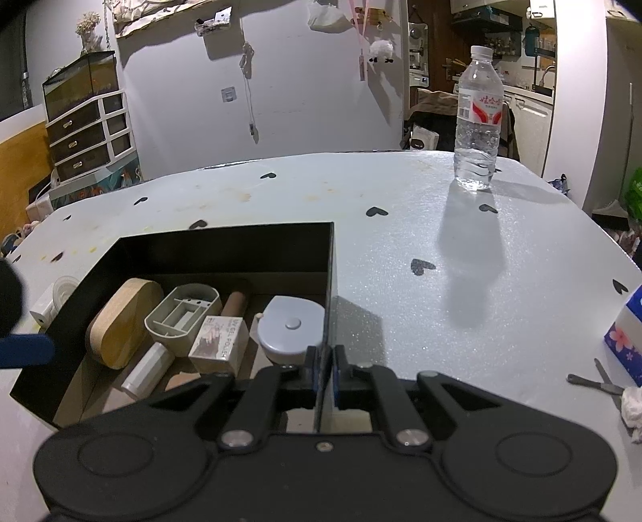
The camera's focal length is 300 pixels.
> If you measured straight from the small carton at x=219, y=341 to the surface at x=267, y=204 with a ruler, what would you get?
approximately 25.4 cm
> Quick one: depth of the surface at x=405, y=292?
approximately 24.6 cm
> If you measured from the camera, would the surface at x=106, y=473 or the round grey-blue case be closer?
the surface at x=106, y=473
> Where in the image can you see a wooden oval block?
x=120, y=321
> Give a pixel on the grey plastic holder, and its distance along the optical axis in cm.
x=180, y=317, 21.8 cm
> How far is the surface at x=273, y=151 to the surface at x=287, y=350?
approximately 106.8 cm
